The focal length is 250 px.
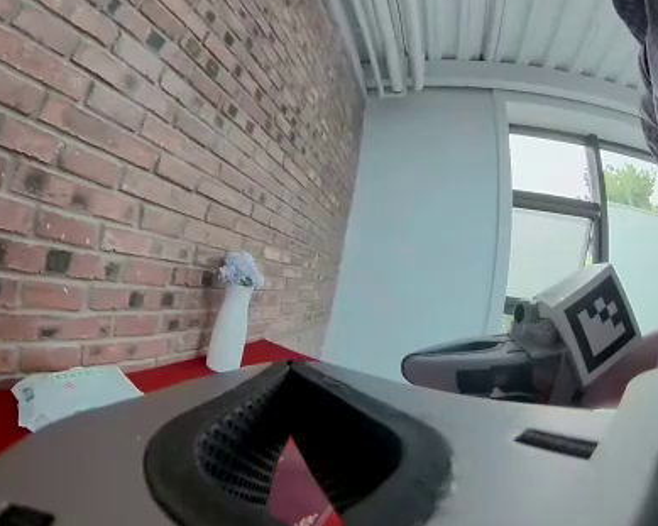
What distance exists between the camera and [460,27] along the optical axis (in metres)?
1.352

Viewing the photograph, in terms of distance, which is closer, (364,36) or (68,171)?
(68,171)

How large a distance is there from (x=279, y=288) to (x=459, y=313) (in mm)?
1254

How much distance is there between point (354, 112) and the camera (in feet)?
5.417

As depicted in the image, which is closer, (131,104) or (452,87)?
(131,104)

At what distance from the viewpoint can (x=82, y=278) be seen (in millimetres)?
320

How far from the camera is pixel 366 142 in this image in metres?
1.926

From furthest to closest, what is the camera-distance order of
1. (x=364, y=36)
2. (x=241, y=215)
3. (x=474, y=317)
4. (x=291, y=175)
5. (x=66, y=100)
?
(x=474, y=317) > (x=364, y=36) > (x=291, y=175) > (x=241, y=215) > (x=66, y=100)

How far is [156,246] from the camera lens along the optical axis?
466 mm

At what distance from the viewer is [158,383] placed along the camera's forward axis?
0.448m

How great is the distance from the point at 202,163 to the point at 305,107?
648 mm

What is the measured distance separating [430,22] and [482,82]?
0.604 metres

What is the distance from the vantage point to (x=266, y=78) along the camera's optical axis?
69.1 centimetres

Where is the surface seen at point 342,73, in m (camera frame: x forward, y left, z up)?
(1.337, -0.121, 1.159)

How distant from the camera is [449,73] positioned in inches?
65.20

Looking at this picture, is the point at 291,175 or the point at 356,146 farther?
the point at 356,146

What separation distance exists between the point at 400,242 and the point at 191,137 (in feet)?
5.098

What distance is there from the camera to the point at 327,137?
126.1cm

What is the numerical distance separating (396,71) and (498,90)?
936mm

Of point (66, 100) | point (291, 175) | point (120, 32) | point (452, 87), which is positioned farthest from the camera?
point (452, 87)

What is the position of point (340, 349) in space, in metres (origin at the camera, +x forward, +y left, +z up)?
(1.839, -0.095, -0.628)

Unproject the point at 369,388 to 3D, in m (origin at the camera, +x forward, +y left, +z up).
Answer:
(0.094, -0.016, -0.047)

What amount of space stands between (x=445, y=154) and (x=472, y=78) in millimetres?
682
